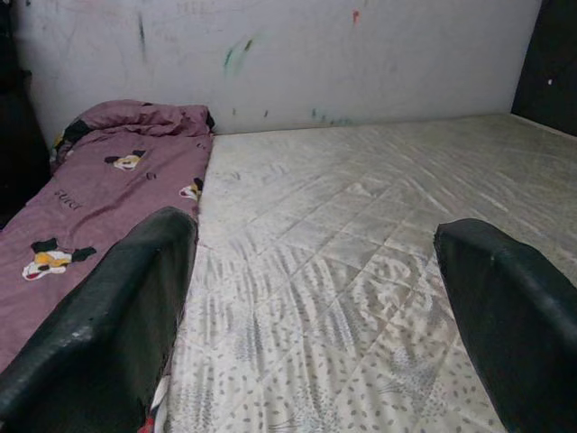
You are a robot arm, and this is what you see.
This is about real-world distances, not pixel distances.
Going straight from the point at (x=35, y=311) to the point at (x=123, y=155) covers 634 mm.
Of the point at (x=123, y=155) and the point at (x=413, y=251), the more remote from the camera is the point at (x=123, y=155).
From the lens, the point at (x=35, y=311) is about 581 mm away.
Compared with the point at (x=138, y=245), the point at (x=169, y=197) is farther from the lens by 816 mm.
The actual distance between the point at (x=138, y=245) and the point at (x=223, y=217) is close to 783 mm.
Between the point at (x=223, y=217) and the point at (x=23, y=277), the object deeper in the scene is the point at (x=223, y=217).
